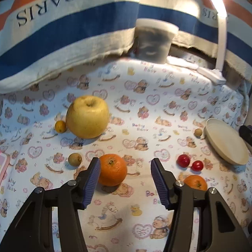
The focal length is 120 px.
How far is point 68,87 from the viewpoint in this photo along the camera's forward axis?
0.245 m

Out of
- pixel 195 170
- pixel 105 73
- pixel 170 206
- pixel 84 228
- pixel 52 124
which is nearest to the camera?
pixel 170 206

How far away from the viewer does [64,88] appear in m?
0.244

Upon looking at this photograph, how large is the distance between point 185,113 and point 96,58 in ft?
0.950

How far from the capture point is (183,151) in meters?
0.242

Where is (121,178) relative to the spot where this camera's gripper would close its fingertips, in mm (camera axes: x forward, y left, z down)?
(29, 4, 35)

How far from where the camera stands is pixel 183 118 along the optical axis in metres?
0.332

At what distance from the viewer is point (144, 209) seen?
0.473ft

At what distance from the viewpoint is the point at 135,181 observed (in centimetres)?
18.0

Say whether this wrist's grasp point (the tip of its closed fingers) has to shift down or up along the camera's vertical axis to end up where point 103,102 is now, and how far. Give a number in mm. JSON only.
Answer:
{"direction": "up", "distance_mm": 86}

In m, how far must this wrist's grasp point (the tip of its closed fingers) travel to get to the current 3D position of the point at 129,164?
0.083

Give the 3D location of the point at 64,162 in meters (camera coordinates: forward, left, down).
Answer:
(0.186, 0.112, 0.066)

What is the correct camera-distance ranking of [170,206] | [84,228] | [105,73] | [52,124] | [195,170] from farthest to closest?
[52,124], [105,73], [195,170], [84,228], [170,206]

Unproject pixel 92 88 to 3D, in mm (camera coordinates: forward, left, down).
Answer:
(257, 77, -86)

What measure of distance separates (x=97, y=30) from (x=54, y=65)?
0.322 ft

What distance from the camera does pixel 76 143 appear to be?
8.90 inches

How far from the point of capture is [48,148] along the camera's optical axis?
20.4 centimetres

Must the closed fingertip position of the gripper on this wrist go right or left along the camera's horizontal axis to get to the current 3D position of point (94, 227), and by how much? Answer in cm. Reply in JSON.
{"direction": "left", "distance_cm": 4.0}

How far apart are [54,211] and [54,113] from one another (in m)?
0.233

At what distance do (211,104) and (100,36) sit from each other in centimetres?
37.6

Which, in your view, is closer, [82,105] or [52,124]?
[82,105]

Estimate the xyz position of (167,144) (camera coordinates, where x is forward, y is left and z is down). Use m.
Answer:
(0.255, -0.093, 0.041)

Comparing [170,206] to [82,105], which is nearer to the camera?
[170,206]

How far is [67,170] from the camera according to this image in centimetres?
17.7

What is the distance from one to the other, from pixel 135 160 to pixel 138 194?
2.58 inches

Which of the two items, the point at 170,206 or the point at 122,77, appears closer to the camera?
the point at 170,206

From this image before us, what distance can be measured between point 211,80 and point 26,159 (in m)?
0.503
